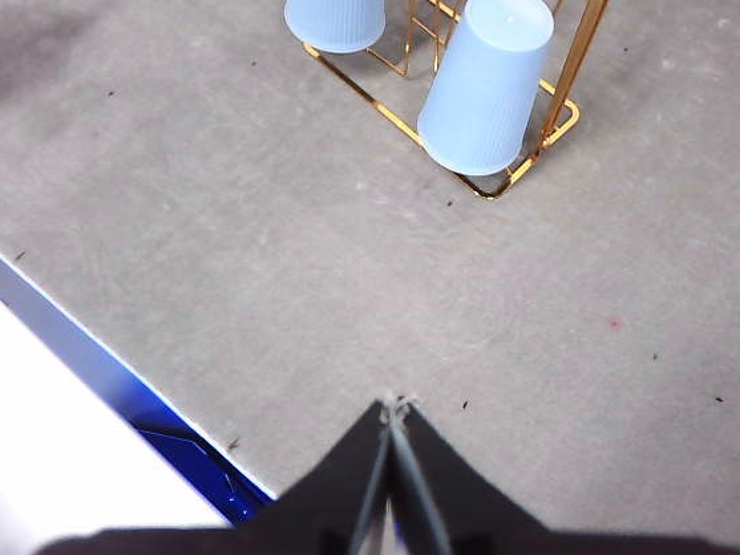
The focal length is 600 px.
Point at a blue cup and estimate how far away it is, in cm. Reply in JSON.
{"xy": [473, 117], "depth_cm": 40.1}
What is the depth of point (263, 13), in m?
0.544
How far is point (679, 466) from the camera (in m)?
0.420
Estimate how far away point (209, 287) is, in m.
0.446
